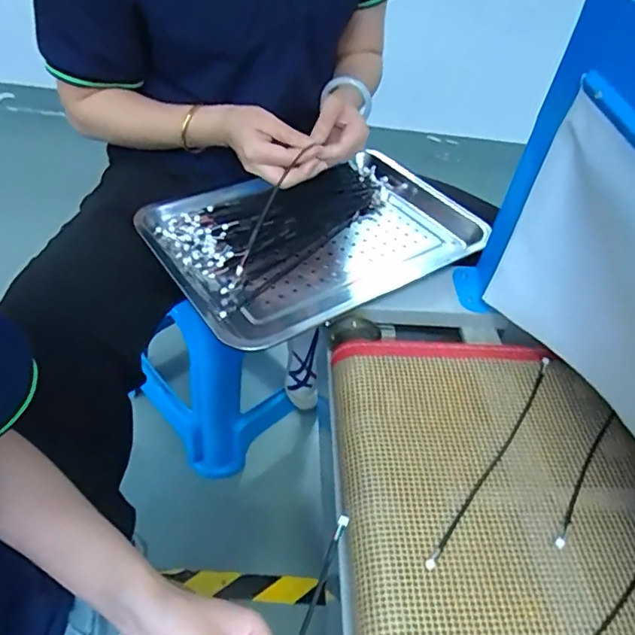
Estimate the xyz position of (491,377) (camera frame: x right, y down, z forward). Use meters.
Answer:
(0.187, 0.064, 0.574)

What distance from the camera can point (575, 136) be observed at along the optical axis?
48.2cm

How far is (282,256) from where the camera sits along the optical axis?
679mm

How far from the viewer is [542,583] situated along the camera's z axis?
1.425 ft

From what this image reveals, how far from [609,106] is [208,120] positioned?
0.461m

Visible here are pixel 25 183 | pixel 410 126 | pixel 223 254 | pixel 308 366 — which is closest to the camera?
pixel 223 254

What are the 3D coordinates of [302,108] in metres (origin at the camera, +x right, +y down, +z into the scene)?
(-0.022, -0.308, 0.790)

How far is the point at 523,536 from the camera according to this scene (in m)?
0.460

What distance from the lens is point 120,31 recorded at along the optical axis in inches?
25.80

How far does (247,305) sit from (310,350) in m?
0.420

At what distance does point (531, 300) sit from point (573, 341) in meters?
0.066

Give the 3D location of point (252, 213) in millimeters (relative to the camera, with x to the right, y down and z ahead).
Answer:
(-84, -134, 688)

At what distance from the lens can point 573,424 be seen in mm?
549

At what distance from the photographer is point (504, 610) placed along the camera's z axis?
0.417 metres

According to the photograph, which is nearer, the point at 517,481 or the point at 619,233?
the point at 619,233

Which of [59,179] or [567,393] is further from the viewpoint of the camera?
[59,179]

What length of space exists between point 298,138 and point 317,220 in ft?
0.393

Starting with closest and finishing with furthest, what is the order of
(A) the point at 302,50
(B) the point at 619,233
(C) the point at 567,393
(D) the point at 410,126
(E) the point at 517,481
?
(B) the point at 619,233
(E) the point at 517,481
(C) the point at 567,393
(A) the point at 302,50
(D) the point at 410,126

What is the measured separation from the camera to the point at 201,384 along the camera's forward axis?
3.314ft

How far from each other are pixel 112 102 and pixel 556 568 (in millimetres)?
740

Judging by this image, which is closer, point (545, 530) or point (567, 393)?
point (545, 530)

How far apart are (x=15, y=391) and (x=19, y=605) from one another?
0.168 metres

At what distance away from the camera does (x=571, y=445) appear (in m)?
0.531
